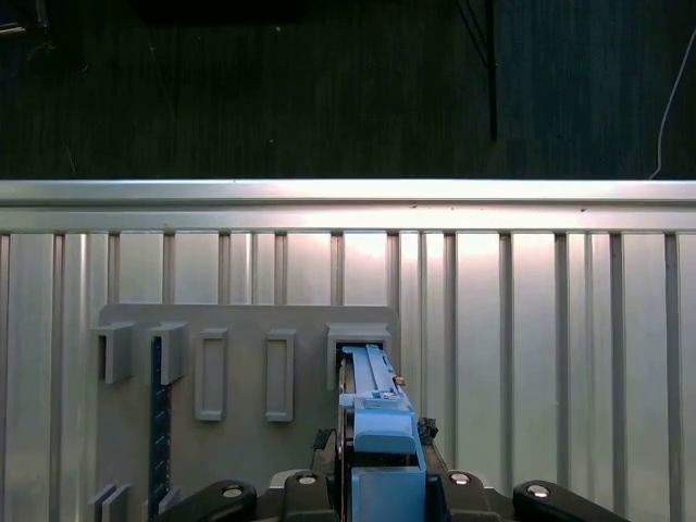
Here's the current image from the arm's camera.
which farther the spot at (x=137, y=22) or the spot at (x=104, y=245)	spot at (x=137, y=22)
closer one (the spot at (x=654, y=75), the fixture near (x=244, y=458))	fixture near (x=244, y=458)
the spot at (x=277, y=207)-the spot at (x=645, y=169) closer to camera	spot at (x=277, y=207)
line length the fixture near (x=244, y=458) to the spot at (x=104, y=245) (m)	0.177
measured distance the spot at (x=60, y=106) to the spot at (x=277, y=207) (m)	1.147
